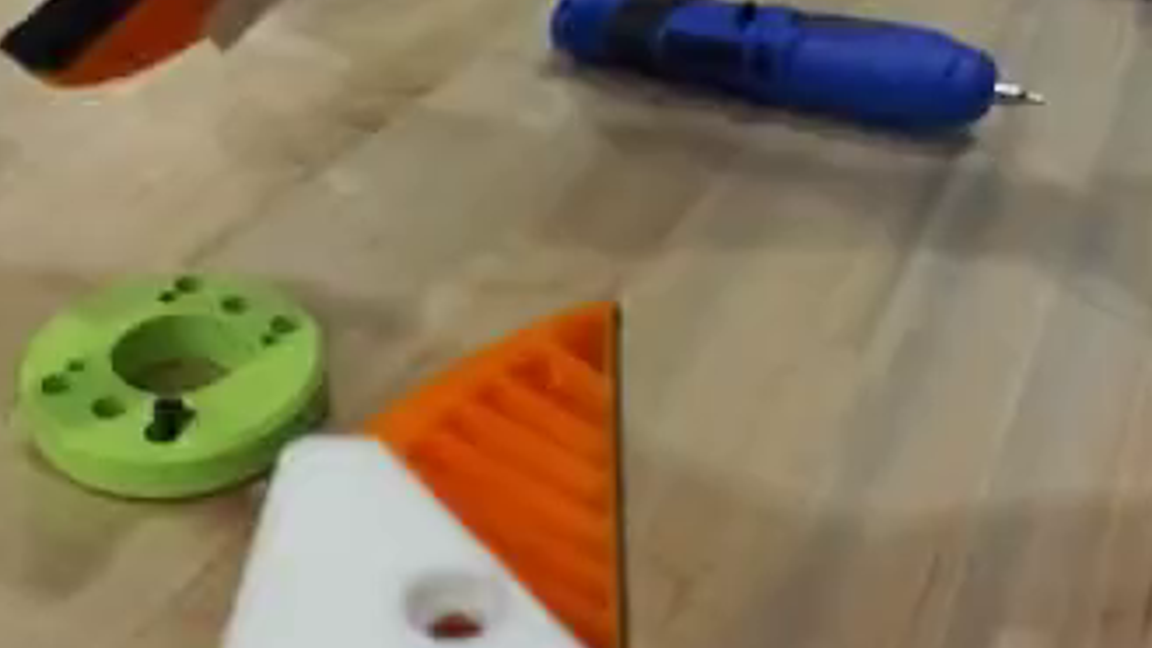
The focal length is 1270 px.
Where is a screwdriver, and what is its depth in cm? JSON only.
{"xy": [884, 75], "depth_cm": 56.4}
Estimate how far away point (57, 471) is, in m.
0.374
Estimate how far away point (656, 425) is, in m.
0.418
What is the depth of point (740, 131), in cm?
57.9
